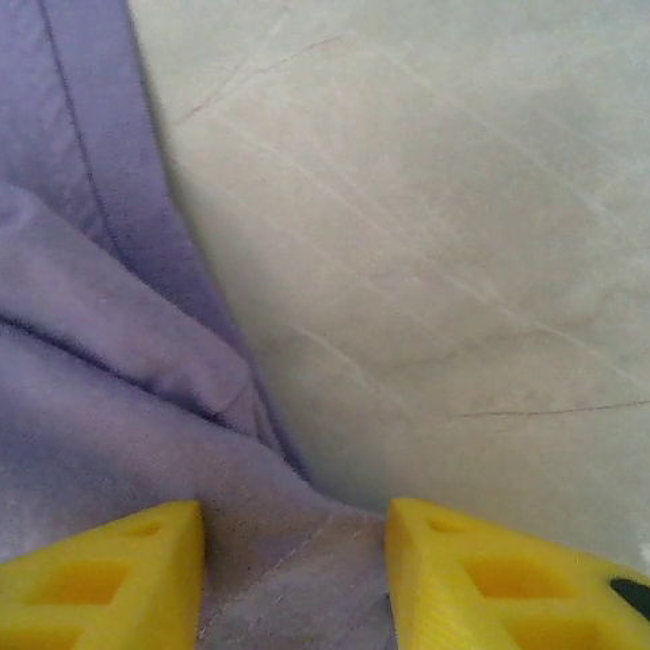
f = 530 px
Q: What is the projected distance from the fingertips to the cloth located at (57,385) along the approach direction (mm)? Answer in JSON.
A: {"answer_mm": 11}
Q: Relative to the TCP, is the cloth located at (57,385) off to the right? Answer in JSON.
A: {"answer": false}
